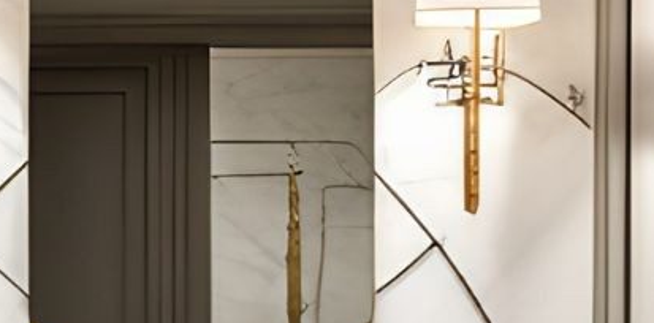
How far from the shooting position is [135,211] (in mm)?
3009

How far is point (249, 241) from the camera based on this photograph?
3015 millimetres

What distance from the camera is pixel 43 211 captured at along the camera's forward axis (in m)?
3.02

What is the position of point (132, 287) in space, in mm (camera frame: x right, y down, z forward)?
(-366, 236, 3014)

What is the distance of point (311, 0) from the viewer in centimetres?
307

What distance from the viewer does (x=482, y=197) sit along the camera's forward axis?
3089 millimetres

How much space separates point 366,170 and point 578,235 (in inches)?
16.4

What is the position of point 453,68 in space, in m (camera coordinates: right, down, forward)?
(0.24, -0.17, 3.08)

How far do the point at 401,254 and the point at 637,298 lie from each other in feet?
1.43

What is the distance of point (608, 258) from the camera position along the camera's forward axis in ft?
9.97

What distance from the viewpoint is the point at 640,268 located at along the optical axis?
2.97 meters

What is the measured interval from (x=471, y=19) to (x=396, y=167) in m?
0.31

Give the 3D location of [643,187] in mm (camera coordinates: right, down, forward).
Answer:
(570, 49, 2983)

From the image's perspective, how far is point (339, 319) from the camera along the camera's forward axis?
3045 millimetres

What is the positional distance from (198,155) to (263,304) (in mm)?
305

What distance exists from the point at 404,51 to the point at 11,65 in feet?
2.45

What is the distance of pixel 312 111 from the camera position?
3.06 meters

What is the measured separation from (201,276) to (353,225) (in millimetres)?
303
